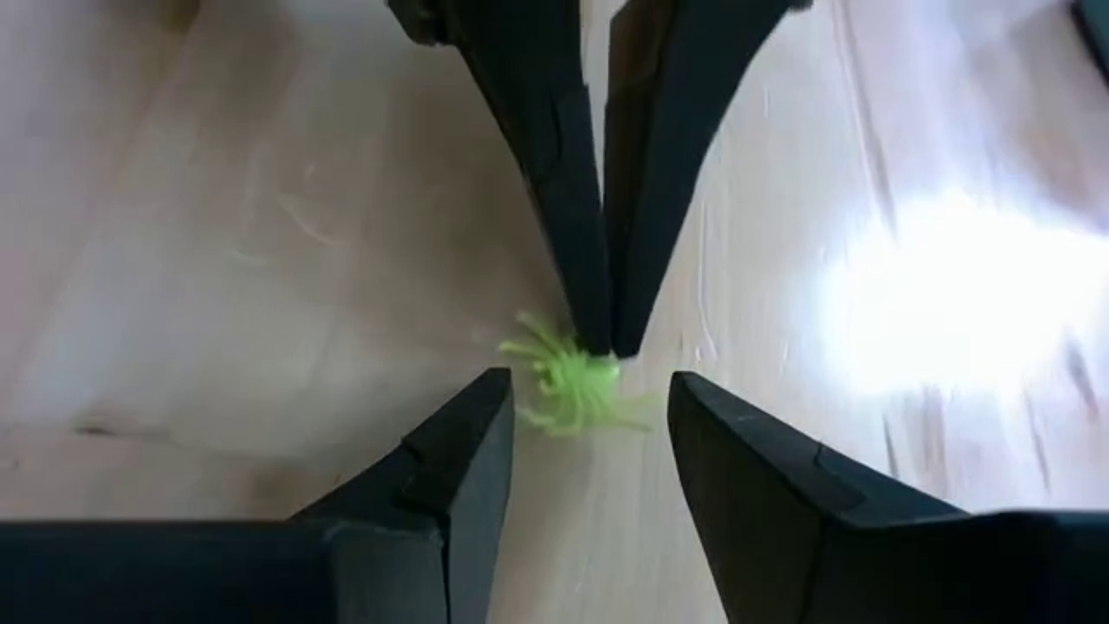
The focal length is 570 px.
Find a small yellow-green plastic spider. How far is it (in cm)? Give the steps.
Position in the image: (579, 375)
Endpoints: (550, 435), (590, 356)
Apparent size = √((590 - 550)² + (435 - 356)²) = 89 px
Real size ≈ 1.6 cm
Depth = focal length × real size / apparent size = 570 × 1.6 / 89 = 10.2 cm
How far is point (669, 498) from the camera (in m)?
0.10
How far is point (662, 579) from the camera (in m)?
0.09
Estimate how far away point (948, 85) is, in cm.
18.3
